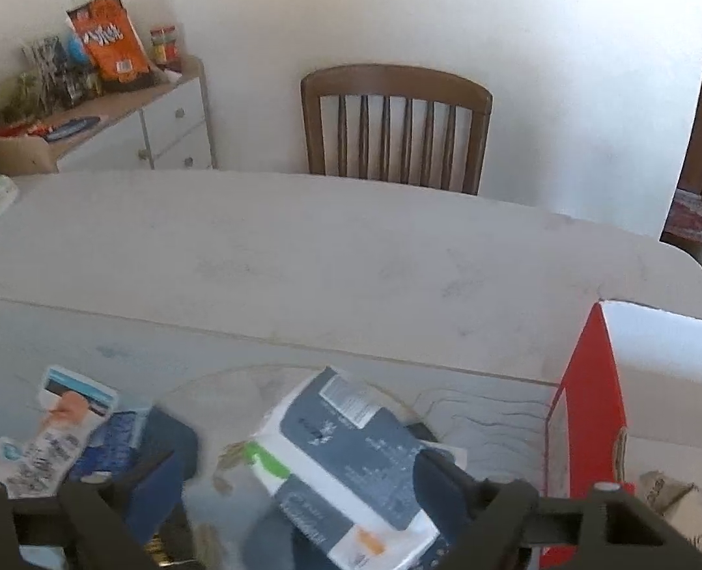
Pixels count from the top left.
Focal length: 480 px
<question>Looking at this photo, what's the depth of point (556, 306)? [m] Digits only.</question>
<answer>0.416</answer>
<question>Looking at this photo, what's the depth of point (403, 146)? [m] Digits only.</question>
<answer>1.177</answer>
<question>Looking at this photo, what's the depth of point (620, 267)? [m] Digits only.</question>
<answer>0.470</answer>
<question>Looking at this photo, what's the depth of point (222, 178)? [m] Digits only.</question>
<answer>0.615</answer>
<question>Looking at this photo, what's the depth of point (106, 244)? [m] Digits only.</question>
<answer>0.497</answer>
